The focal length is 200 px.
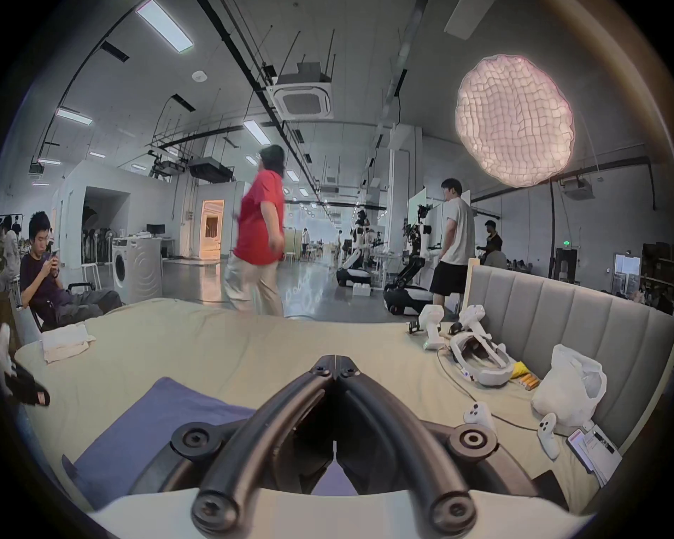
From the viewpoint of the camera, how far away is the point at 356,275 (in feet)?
12.916

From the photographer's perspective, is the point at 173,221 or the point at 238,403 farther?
the point at 173,221

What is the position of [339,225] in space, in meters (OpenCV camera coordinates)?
(0.100, -1.555, 7.039)

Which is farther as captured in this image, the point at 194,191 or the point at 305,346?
the point at 194,191

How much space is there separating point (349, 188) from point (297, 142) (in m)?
2.643

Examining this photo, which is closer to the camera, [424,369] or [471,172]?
[424,369]

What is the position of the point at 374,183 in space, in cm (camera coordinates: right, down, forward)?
(134.0, -312.5, 675.9)

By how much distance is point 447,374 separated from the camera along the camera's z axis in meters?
0.554

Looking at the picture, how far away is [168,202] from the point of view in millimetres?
5353

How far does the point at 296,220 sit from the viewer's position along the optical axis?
22.962 ft

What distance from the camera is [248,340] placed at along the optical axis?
2.331 feet

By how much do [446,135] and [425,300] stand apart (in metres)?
5.955

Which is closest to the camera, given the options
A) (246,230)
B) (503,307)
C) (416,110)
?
(503,307)

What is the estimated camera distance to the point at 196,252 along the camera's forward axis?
6211 mm

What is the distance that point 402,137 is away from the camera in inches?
145.31

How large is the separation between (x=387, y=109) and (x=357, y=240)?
3216 mm

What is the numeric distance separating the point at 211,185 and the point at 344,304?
686.5 centimetres

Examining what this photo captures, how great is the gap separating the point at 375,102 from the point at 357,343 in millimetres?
5814

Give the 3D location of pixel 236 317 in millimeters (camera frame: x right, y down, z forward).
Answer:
(-512, 243, 921)

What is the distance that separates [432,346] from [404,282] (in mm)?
2006

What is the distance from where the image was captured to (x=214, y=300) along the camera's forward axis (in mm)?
2524

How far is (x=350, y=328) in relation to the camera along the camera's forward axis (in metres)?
0.950

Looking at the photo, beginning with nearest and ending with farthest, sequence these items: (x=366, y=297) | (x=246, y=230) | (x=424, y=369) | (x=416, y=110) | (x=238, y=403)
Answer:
1. (x=238, y=403)
2. (x=424, y=369)
3. (x=246, y=230)
4. (x=366, y=297)
5. (x=416, y=110)
